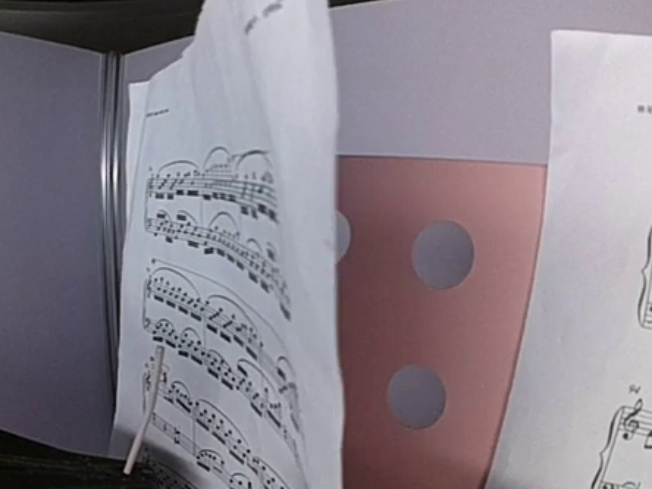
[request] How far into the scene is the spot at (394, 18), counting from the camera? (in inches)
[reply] Somewhere near 21.7in.
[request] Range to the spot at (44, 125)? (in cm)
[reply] About 67.5cm.
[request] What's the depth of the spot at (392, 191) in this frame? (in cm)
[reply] Looks like 14.8cm.
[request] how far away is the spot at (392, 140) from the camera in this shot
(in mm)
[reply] Estimated at 562mm.
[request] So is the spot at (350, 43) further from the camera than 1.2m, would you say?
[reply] no
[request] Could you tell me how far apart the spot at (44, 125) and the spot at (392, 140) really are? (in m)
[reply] 0.529m
